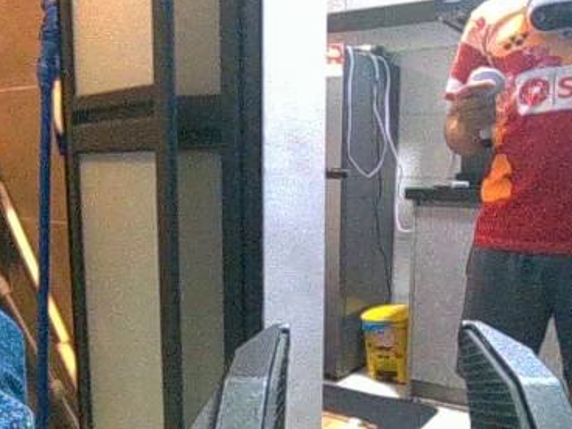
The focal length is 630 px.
1. Find out if the surface at <89, 56> is farther than 200 centimetres from the camera
no
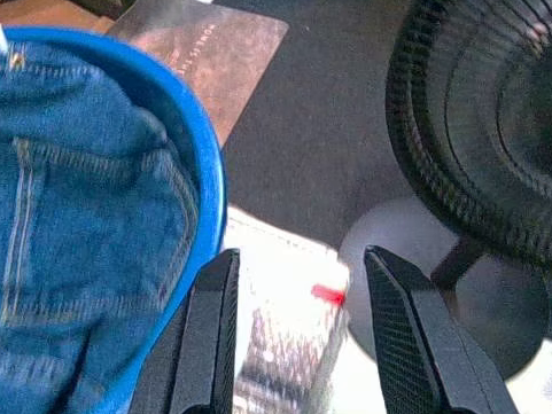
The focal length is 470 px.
2. Find out if the surface at <125, 12> is farther than 60 centimetres from the camera
yes
